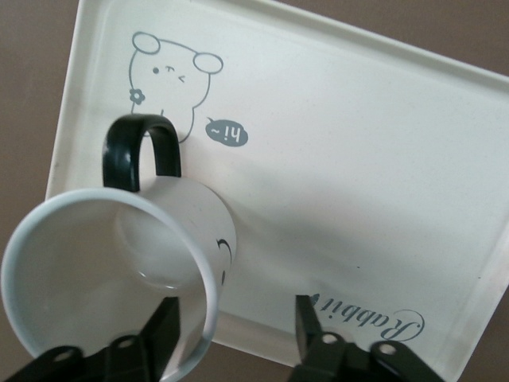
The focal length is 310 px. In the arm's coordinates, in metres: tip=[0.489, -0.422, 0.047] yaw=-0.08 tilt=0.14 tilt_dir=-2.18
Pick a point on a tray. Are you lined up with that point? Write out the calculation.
Tray: pixel (351, 145)
Going straight down, the gripper lands at: (247, 267)
Gap right in the image ≈ 0.069 m
Gap up in the image ≈ 0.083 m
Image right, in the arm's axes = (cos(yaw), sin(yaw)) = (cos(-0.08), sin(-0.08)) = (0.997, -0.080)
Image up, in the arm's axes = (-sin(yaw), cos(yaw)) = (0.080, 0.997)
Move = gap right * image right + gap up * image up = 0.069 * (0.997, -0.080) + 0.083 * (0.080, 0.997) = (0.075, 0.077) m
Target = tip + move = (0.489, -0.422) + (0.075, 0.077) = (0.564, -0.345) m
Distance to move = sqrt(0.075^2 + 0.077^2) = 0.107 m
Lined up (within 0.02 m)? 0.107 >= 0.02, so no
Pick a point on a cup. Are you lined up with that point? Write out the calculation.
Cup: pixel (96, 256)
Going straight down, the gripper lands at: (247, 267)
Gap right in the image ≈ -0.087 m
Gap up in the image ≈ 0.021 m
Image right, in the arm's axes = (cos(yaw), sin(yaw)) = (cos(-0.08), sin(-0.08)) = (0.997, -0.080)
Image up, in the arm's axes = (-sin(yaw), cos(yaw)) = (0.080, 0.997)
Move = gap right * image right + gap up * image up = -0.087 * (0.997, -0.080) + 0.021 * (0.080, 0.997) = (-0.085, 0.028) m
Target = tip + move = (0.489, -0.422) + (-0.085, 0.028) = (0.404, -0.394) m
Distance to move = sqrt((-0.085)^2 + 0.028^2) = 0.089 m
Lined up (within 0.02 m)? 0.089 >= 0.02, so no
